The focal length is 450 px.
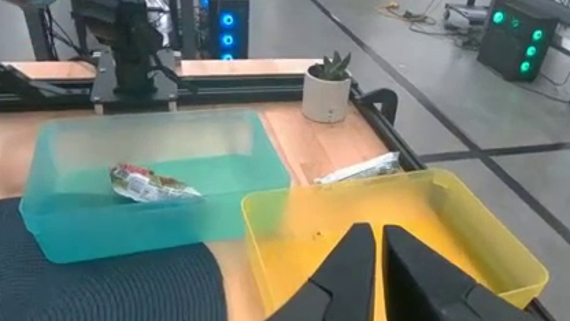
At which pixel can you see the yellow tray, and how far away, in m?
(440, 228), 0.519 m

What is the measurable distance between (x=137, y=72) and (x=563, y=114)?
10.072ft

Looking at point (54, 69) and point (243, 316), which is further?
point (54, 69)

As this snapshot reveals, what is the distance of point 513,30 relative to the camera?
3.276 metres

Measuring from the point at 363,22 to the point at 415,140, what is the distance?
7.104 ft

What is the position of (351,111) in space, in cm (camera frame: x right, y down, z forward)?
(11.9, -8.5, 77.3)

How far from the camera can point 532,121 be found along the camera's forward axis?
2.743 m

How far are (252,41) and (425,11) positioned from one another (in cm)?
222.5

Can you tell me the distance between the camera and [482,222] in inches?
18.15

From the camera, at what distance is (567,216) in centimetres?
194.5

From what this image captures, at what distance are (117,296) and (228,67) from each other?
0.552 m

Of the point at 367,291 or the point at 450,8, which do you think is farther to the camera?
the point at 450,8

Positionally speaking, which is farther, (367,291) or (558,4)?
(558,4)

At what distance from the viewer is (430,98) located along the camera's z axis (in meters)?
2.919

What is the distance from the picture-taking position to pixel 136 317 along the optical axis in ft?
1.322

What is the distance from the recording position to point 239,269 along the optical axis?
1.502 ft

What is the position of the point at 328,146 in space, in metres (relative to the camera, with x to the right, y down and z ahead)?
(0.068, -0.022, 0.673)

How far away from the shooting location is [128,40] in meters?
0.665
